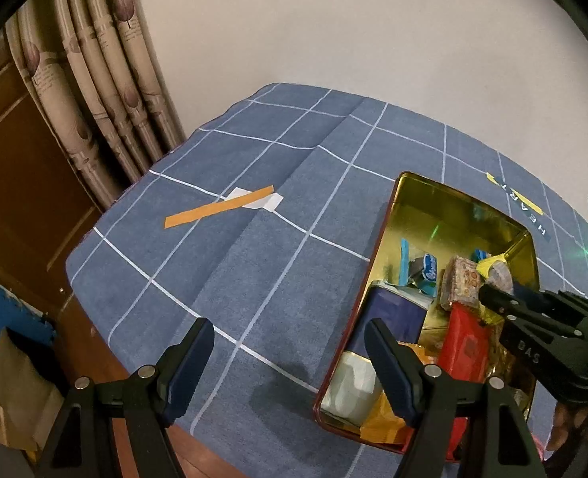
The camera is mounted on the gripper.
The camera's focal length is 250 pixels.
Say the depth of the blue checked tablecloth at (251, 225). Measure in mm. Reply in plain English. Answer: The blue checked tablecloth at (251, 225) has a depth from the camera of 238 mm.
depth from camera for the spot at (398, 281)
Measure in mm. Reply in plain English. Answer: The z-distance from the camera to the spot at (398, 281) is 188 mm.
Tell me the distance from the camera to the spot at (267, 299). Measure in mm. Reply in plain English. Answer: Relative to the camera, the spot at (267, 299) sits at a depth of 201 mm.
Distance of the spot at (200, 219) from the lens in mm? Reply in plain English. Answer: In this image, the depth of the spot at (200, 219) is roughly 267 mm.
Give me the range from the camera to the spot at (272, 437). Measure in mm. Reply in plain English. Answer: The distance from the camera to the spot at (272, 437) is 138 mm.
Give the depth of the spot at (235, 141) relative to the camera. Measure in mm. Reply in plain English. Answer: From the lens, the spot at (235, 141) is about 359 mm away.
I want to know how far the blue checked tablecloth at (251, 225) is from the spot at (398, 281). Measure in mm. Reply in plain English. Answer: Going straight from the blue checked tablecloth at (251, 225) to the spot at (398, 281) covers 146 mm.
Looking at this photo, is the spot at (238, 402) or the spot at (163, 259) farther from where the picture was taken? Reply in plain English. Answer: Looking at the spot at (238, 402) and the spot at (163, 259), the one further back is the spot at (163, 259).
